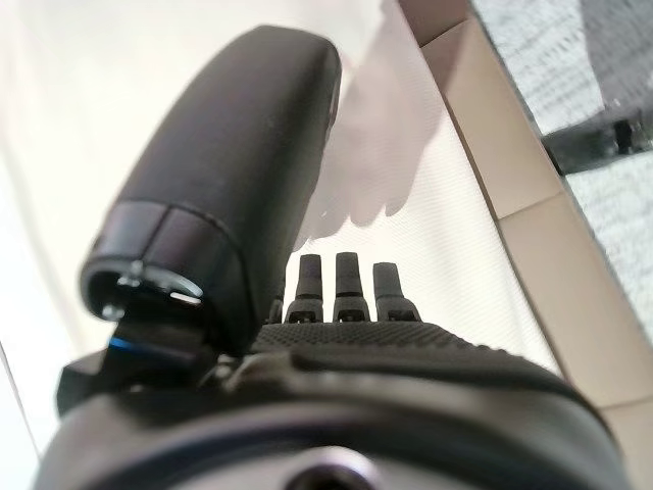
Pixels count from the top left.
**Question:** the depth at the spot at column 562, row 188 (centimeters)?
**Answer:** 32.6 centimeters

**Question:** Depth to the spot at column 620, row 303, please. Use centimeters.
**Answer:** 30.5 centimeters

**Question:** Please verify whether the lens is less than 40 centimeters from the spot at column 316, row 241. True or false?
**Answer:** true

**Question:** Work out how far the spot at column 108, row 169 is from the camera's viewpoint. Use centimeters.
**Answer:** 28.0 centimeters

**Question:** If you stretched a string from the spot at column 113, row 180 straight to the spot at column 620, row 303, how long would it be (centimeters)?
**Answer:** 50.3 centimeters

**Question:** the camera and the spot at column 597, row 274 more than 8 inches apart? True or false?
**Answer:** true

